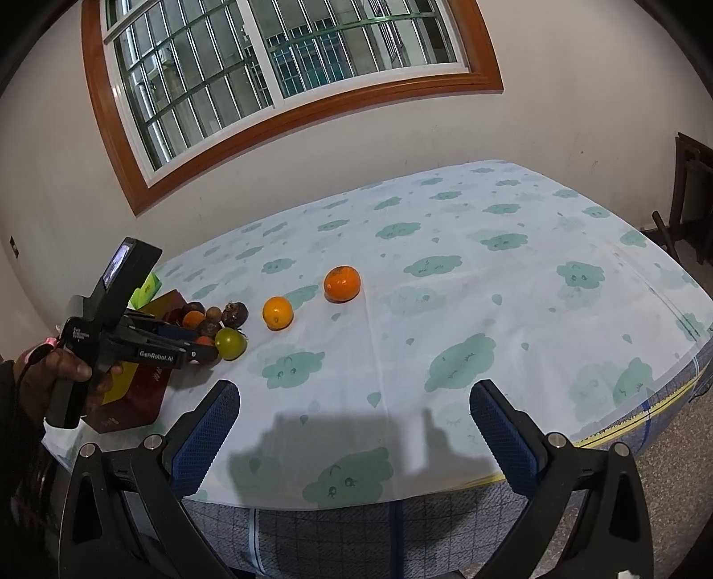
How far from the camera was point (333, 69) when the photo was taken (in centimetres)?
76.9

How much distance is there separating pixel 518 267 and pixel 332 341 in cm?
22.3

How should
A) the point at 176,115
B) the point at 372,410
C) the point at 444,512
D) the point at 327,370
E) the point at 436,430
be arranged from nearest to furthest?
the point at 444,512, the point at 436,430, the point at 372,410, the point at 327,370, the point at 176,115

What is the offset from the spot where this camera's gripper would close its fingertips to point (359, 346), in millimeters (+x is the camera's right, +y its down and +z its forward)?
(3, 5, 127)

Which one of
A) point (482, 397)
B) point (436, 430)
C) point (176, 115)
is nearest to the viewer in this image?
point (482, 397)

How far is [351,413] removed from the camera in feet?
0.66

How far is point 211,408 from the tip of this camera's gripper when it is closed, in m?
0.07

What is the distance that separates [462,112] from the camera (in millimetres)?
695

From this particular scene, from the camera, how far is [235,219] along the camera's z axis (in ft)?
3.04

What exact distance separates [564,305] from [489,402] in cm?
20.0

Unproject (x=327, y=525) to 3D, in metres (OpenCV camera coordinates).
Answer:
(-0.018, 0.148, 0.138)

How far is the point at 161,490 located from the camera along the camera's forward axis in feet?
0.14

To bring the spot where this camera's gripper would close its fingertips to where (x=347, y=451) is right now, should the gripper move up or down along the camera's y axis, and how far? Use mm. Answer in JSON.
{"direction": "down", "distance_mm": 70}

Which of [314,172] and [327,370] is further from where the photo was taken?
[314,172]

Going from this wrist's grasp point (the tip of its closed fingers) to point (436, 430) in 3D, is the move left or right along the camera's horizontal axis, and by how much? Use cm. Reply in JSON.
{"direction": "right", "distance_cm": 5.5}

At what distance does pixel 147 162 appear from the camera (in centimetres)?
85.1

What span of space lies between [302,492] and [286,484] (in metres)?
0.01

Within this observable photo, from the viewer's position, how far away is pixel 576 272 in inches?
9.25

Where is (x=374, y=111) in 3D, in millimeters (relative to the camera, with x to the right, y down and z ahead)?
(63, -604, 713)

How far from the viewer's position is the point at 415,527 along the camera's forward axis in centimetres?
12.5

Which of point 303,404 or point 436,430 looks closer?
point 436,430

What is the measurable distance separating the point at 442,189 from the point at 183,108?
116.5 cm

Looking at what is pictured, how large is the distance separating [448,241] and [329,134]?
642 millimetres

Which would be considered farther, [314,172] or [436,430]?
[314,172]

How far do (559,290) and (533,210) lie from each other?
21.2 centimetres

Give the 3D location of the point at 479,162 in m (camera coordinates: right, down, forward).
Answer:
(0.346, -0.391, 0.638)

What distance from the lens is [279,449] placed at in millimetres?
191
